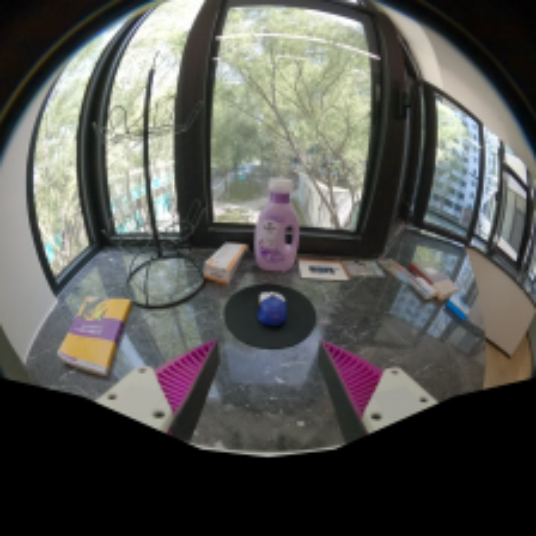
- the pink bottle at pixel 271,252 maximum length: 26cm
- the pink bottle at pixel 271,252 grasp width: 11cm
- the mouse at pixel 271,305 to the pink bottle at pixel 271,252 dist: 21cm
